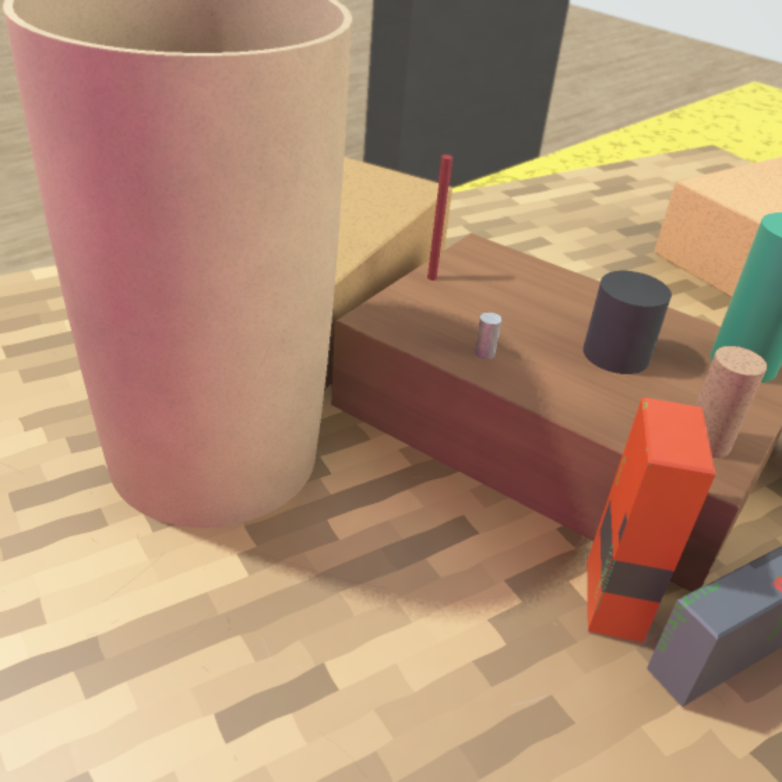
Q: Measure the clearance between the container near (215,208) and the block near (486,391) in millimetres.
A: 13
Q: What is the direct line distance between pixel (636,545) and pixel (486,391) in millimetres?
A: 80
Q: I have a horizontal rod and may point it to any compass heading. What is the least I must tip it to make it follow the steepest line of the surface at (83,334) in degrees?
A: 87
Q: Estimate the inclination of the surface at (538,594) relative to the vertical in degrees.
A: 90
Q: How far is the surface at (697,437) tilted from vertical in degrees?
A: 90
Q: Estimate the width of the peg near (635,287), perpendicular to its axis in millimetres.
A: 26
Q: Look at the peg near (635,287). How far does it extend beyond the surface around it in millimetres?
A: 30
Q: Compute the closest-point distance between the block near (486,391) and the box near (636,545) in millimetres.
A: 4
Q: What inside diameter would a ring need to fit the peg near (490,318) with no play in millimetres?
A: 8
